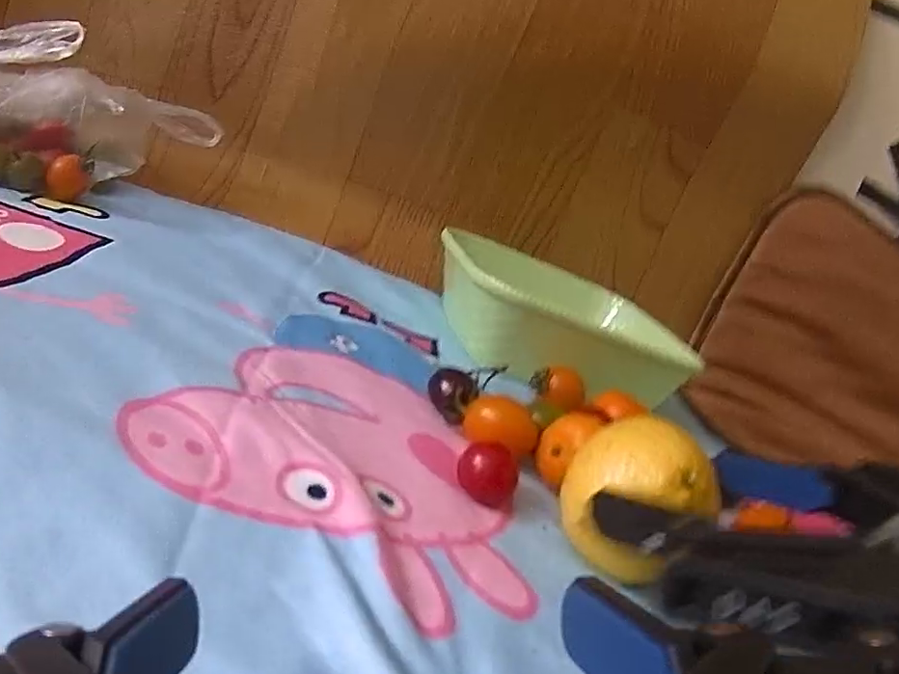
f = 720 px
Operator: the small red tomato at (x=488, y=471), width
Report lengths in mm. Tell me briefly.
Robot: The small red tomato at (x=488, y=471) measures 25 millimeters across.
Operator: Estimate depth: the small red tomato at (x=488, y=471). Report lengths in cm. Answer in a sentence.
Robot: The distance from the camera to the small red tomato at (x=488, y=471) is 28.8 centimeters.
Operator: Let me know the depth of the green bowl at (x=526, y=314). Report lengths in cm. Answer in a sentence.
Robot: The z-distance from the camera to the green bowl at (x=526, y=314) is 40.5 centimeters.
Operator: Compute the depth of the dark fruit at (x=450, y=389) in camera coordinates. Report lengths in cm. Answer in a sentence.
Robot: The dark fruit at (x=450, y=389) lies at roughly 33.9 centimeters from the camera.
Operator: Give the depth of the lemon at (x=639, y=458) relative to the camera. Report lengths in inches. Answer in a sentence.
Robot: Relative to the camera, the lemon at (x=639, y=458) sits at a depth of 10.1 inches.
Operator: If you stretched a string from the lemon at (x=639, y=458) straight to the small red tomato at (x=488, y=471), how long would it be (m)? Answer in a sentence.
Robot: The Euclidean distance from the lemon at (x=639, y=458) to the small red tomato at (x=488, y=471) measures 0.062 meters.
